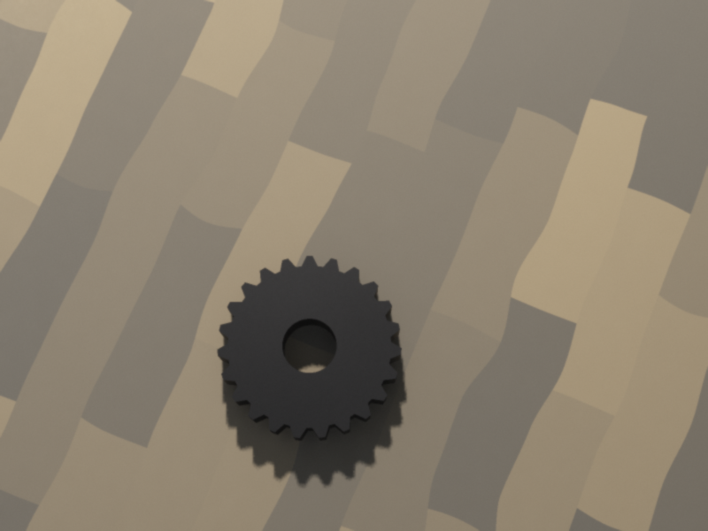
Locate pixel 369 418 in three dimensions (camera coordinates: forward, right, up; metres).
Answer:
(0.282, 0.004, -0.037)

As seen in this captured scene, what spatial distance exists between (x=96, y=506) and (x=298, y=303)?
0.069 meters

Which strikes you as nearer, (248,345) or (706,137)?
(248,345)

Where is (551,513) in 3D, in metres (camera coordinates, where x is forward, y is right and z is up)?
(0.279, 0.048, -0.060)

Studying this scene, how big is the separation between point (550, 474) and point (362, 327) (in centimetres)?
5.8

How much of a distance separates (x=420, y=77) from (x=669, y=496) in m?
0.123

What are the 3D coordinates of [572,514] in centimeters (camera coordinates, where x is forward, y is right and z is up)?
(27.9, 5.3, -6.0)

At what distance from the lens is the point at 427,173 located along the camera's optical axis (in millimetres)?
298

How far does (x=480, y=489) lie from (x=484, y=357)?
0.032 meters

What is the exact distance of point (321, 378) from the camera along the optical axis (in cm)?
27.7

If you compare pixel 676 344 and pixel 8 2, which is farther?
pixel 8 2

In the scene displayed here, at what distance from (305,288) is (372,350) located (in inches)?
0.88

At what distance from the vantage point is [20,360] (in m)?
0.288

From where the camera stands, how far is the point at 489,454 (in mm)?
283

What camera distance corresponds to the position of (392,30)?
307 millimetres

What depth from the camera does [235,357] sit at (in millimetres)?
278

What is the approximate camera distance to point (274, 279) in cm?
28.3

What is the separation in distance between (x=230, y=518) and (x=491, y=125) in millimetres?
120

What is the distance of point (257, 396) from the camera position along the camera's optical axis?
0.907 ft

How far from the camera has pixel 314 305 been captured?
0.923 feet
